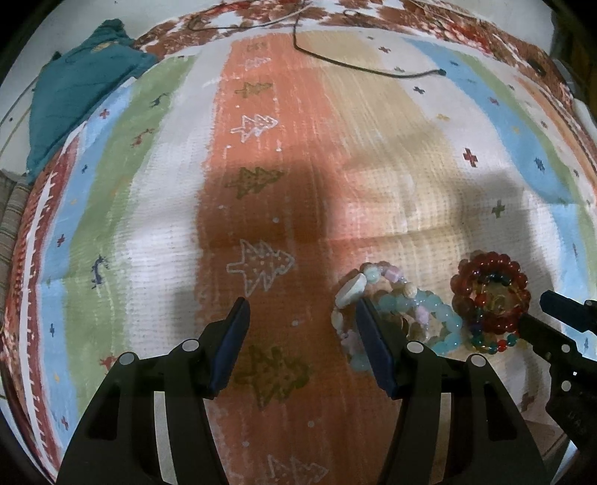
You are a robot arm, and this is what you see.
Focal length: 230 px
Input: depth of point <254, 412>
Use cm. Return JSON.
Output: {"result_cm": 10.2}
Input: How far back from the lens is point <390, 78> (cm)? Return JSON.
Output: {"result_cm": 20.4}
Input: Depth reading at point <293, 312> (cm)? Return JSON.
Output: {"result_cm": 12.7}
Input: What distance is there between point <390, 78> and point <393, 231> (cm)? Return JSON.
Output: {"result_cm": 20.5}
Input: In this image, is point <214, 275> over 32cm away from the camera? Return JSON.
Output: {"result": false}
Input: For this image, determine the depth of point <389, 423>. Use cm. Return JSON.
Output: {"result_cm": 9.8}
